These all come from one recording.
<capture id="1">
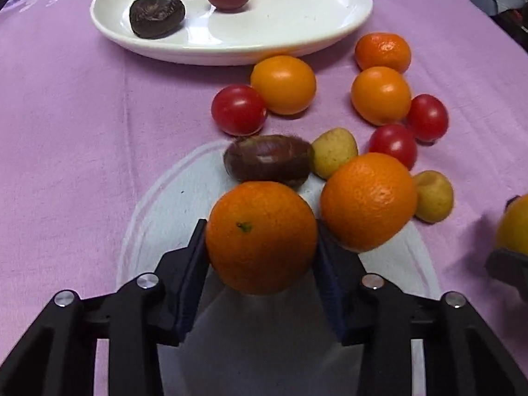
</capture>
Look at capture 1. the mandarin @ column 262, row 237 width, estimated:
41 millimeters.
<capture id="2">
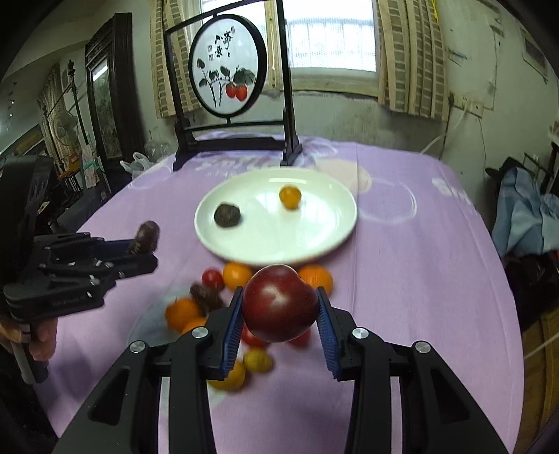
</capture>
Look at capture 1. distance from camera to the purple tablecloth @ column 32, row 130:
156 millimeters.
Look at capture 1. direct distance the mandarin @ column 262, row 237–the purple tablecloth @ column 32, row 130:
181 millimeters.
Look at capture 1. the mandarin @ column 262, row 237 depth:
94 millimeters.
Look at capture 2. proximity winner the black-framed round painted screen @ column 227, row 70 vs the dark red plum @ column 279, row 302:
The dark red plum.
